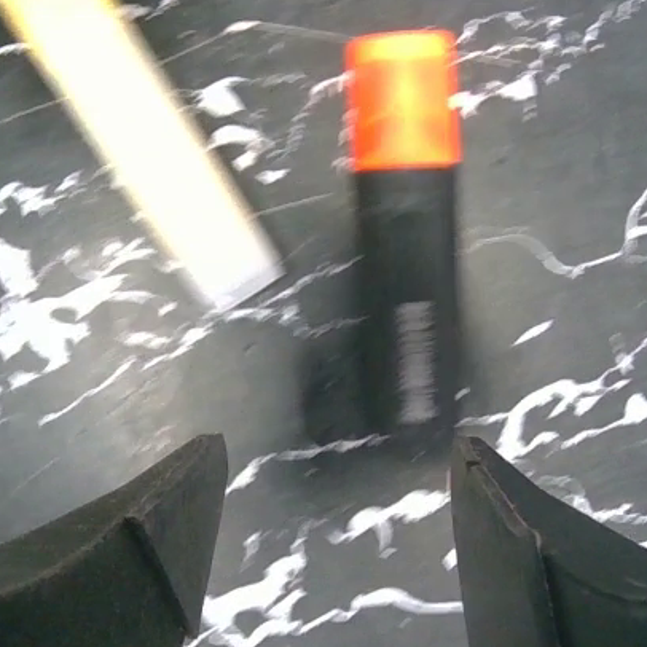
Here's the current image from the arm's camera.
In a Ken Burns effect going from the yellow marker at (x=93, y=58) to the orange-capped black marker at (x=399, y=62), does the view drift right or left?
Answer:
right
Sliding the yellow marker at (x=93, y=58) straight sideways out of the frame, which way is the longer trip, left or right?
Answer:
right
